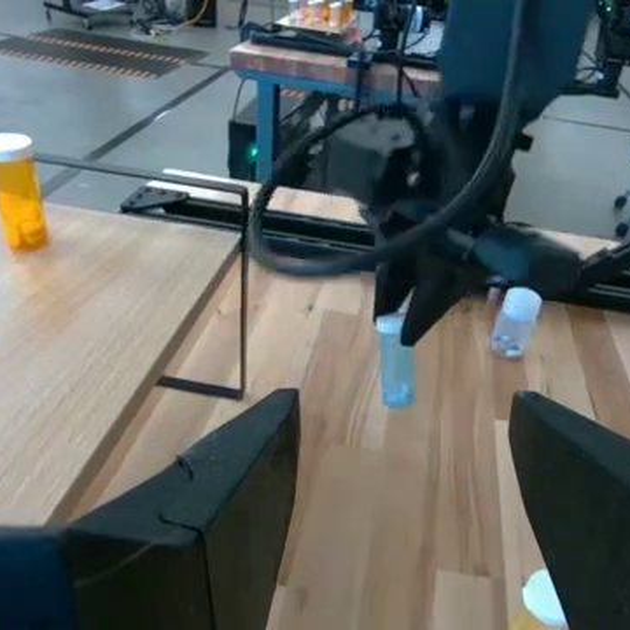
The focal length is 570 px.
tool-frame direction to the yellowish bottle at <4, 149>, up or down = up
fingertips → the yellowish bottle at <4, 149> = 298 millimetres
